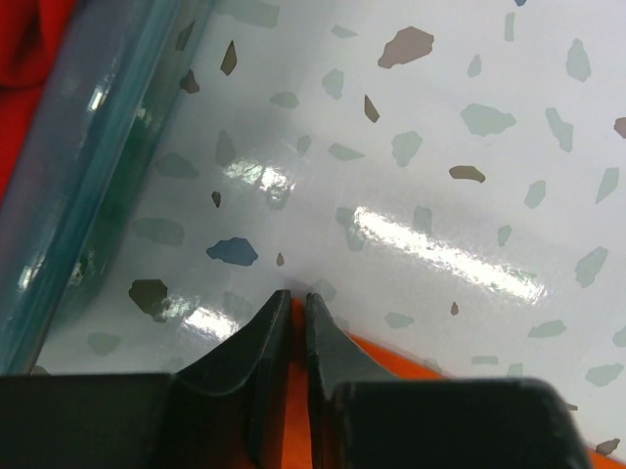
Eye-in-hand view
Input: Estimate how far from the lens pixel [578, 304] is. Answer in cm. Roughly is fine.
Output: 15
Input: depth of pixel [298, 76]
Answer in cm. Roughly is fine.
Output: 15
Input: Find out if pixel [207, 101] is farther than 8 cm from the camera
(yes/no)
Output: Yes
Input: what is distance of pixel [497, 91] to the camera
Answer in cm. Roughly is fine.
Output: 15
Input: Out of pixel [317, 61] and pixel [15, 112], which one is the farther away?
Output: pixel [317, 61]
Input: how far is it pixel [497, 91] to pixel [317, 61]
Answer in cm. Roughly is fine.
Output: 7
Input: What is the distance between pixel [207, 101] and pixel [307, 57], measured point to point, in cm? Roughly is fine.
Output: 4
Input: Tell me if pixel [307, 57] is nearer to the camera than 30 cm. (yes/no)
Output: Yes
